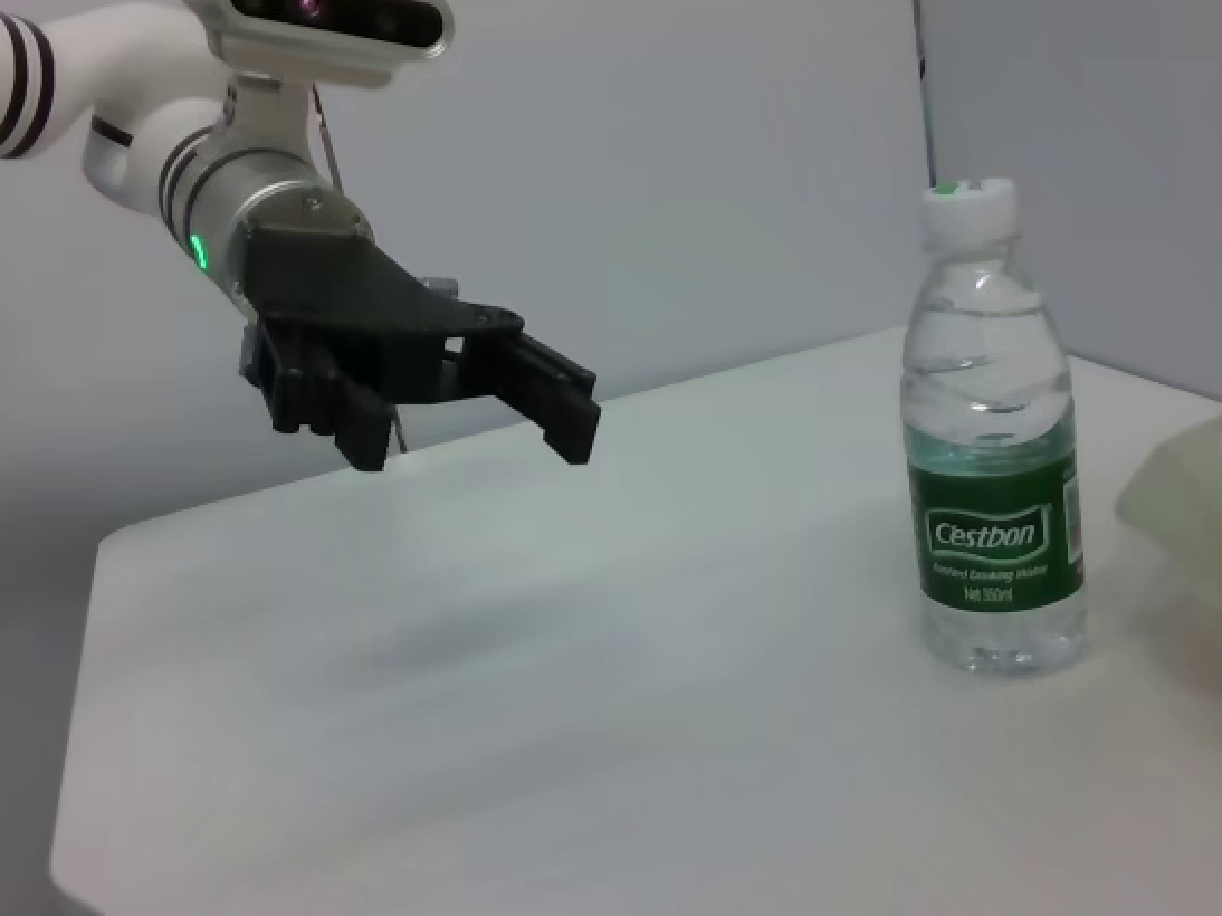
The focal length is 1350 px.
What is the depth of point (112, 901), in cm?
46.7
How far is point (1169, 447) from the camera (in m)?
0.532
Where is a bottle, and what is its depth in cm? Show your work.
Position in the image: (988, 456)
Edge pixels: (970, 183), (1007, 673)
Size in pixels = sqrt((1007 - 970)^2 + (673 - 183)^2) = 491 px
True size: about 18.2 cm
Distance from the camera = focal length * true size / size in pixels = 1350 * 18.2 / 491 = 50.0 cm
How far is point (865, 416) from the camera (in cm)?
81.0
